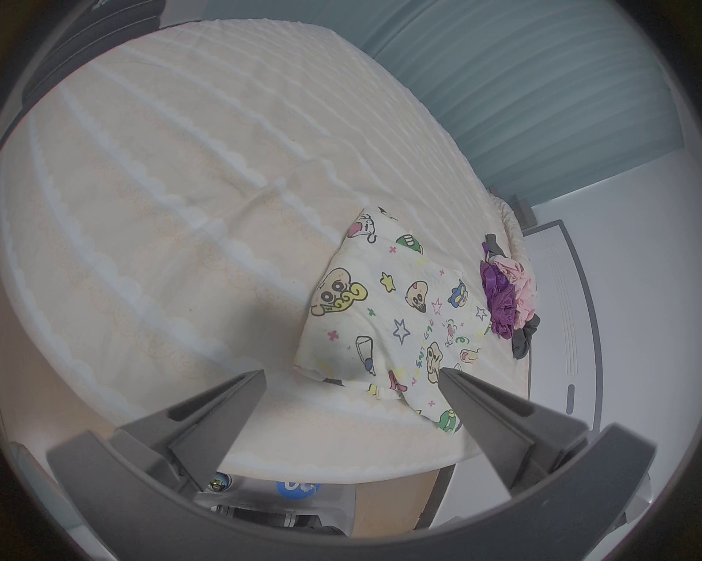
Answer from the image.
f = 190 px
### Give me the depth of the spot at pixel (413, 213).
The spot at pixel (413, 213) sits 319 mm from the camera.

### What is the true 3D distance from the spot at pixel (330, 310) to the spot at pixel (333, 195)?
The spot at pixel (330, 310) and the spot at pixel (333, 195) sit about 144 mm from each other.

### how far apart the spot at pixel (413, 213) and the spot at pixel (325, 243)
The distance separating the spot at pixel (413, 213) and the spot at pixel (325, 243) is roughly 204 mm.

